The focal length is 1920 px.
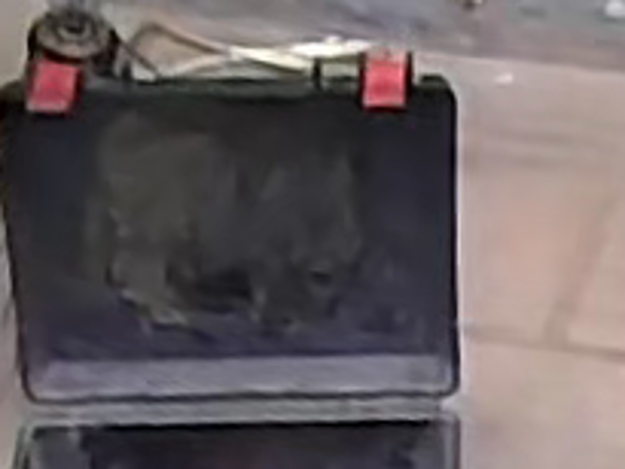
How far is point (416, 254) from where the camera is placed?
3.939 feet

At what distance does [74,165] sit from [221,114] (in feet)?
0.32

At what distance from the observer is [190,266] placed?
3.999ft

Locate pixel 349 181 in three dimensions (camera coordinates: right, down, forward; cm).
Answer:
(2.2, -3.2, 117.2)

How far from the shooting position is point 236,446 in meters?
1.22

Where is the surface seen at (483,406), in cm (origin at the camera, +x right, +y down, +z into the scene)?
(11.8, 12.0, 133.2)

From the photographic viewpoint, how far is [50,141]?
115.7 centimetres

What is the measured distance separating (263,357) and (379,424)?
0.09 metres

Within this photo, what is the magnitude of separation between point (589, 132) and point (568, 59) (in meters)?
0.09

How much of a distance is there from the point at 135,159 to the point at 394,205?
0.16 meters

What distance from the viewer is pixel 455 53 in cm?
170.8

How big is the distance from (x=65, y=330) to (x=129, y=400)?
65 mm

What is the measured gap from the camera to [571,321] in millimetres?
1412

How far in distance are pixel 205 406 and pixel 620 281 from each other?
0.39 meters

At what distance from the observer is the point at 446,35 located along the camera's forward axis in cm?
170.7

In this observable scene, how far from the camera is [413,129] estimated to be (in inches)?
45.19

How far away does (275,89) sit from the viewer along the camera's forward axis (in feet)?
3.67

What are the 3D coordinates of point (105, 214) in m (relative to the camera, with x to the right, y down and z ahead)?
(-0.125, -0.012, 1.192)
